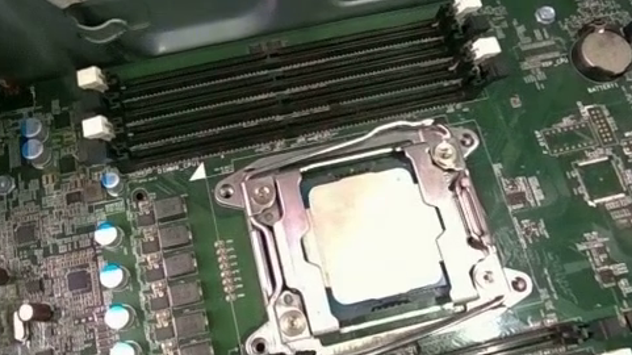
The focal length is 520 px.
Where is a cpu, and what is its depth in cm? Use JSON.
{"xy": [376, 234], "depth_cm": 18.5}
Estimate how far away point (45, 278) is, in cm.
18.9
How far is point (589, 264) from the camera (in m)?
0.189
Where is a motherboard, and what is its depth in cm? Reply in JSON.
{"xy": [576, 167], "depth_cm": 20.0}
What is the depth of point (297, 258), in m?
0.184
